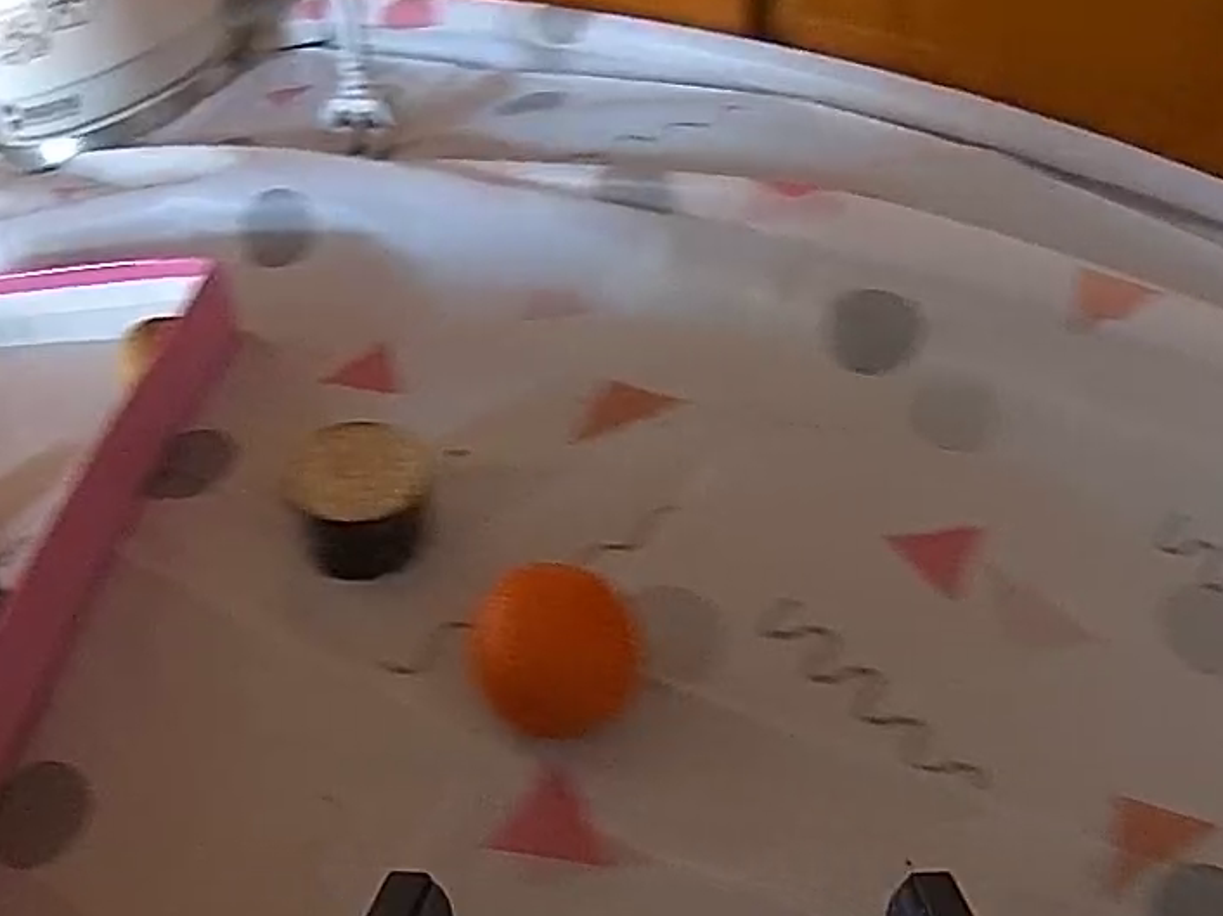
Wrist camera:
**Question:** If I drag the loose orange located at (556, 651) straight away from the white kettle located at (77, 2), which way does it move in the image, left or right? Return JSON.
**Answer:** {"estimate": "right"}

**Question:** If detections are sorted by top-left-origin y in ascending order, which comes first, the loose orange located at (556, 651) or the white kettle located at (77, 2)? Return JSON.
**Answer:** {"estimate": "the white kettle"}

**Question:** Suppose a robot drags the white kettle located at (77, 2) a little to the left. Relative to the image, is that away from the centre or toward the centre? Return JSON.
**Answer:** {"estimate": "away from the centre"}

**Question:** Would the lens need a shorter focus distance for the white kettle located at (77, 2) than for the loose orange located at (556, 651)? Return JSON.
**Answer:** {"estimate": "no"}

